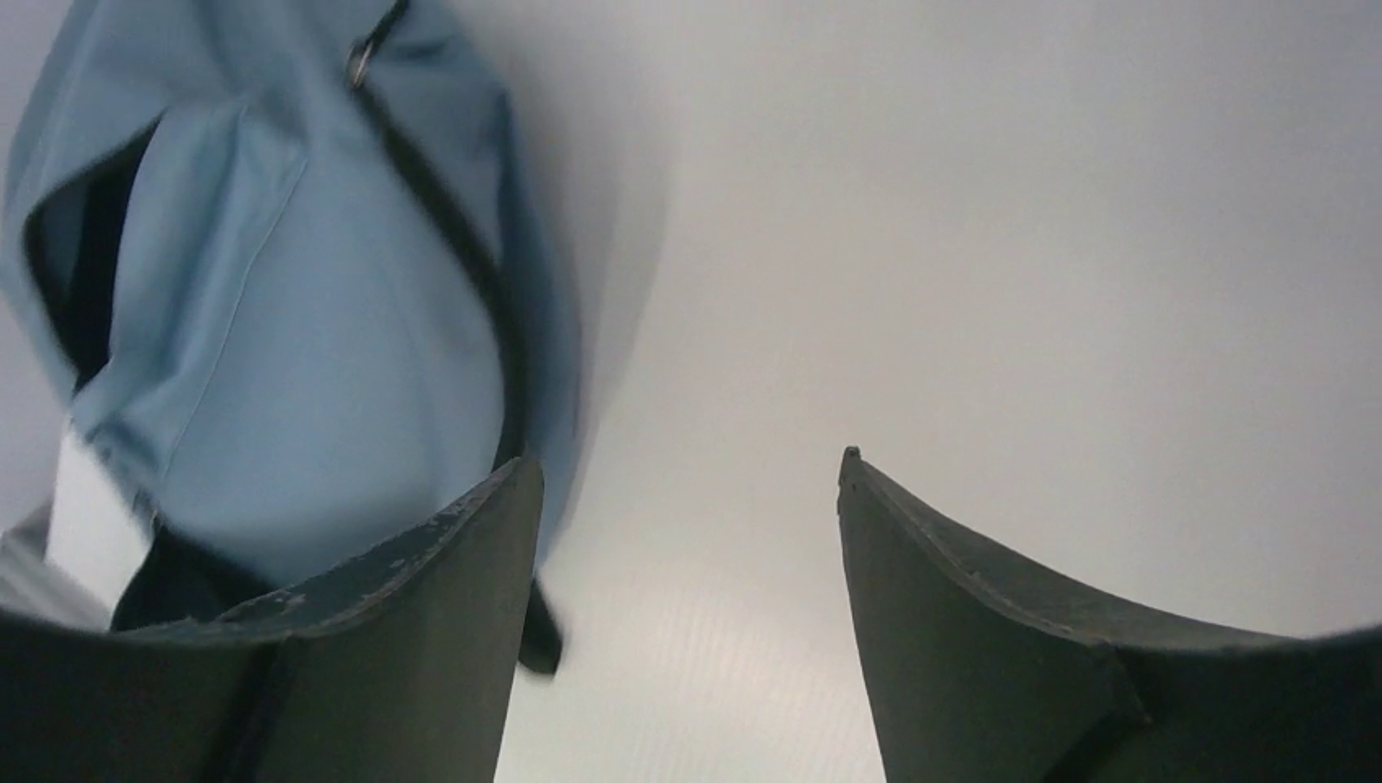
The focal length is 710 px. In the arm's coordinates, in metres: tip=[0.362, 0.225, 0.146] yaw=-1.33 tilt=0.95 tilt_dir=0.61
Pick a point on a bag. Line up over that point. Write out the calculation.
Bag: pixel (286, 284)
Where the gripper would land: (852, 427)
Error right in the image ≈ -0.226 m
Error up in the image ≈ 0.058 m
Image right, in the arm's axes = (cos(yaw), sin(yaw)) = (cos(-1.33), sin(-1.33)) = (0.238, -0.971)
Image up, in the arm's axes = (-sin(yaw), cos(yaw)) = (0.971, 0.238)
Move = error right × image right + error up × image up = -0.226 × (0.238, -0.971) + 0.058 × (0.971, 0.238) = (0.003, 0.233) m
New position = tip + move = (0.362, 0.225) + (0.003, 0.233) = (0.365, 0.458) m
Distance to move = √(0.003² + 0.233²) = 0.233 m
Lined up to begin with (within 0.02 m)? 0.233 ≥ 0.02, so no
